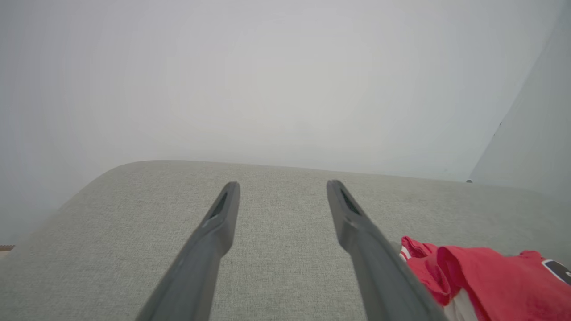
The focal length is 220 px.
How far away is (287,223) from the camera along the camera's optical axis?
1.009 ft

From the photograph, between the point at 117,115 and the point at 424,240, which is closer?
the point at 424,240

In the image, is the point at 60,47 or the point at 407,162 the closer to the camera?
the point at 60,47

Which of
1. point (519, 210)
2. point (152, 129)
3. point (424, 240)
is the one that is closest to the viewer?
point (424, 240)

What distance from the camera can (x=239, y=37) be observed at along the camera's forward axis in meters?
0.482

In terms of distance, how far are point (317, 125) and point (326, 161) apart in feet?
0.391

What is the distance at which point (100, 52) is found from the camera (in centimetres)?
46.5

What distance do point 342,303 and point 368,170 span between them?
20.58 inches

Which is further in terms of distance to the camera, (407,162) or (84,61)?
(407,162)

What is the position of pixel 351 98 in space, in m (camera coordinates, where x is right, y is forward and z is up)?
(0.173, 0.574, 0.146)

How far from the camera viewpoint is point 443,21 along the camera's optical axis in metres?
0.501

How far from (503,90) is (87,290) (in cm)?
97.4

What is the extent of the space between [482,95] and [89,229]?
926 mm

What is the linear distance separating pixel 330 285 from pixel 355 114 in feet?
1.523

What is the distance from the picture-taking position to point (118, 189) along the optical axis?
362 millimetres

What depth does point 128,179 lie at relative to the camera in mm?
394

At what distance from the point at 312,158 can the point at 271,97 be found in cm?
21.7

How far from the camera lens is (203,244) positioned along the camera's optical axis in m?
0.069

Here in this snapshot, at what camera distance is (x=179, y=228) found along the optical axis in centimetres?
28.7

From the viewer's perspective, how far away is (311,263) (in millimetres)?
253

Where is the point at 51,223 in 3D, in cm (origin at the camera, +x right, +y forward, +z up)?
(-32.4, 28.8, -9.7)

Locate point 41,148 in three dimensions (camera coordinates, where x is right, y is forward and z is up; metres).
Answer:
(-0.640, 0.543, 0.015)

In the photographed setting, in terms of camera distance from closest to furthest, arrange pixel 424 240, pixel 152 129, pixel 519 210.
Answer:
pixel 424 240, pixel 519 210, pixel 152 129
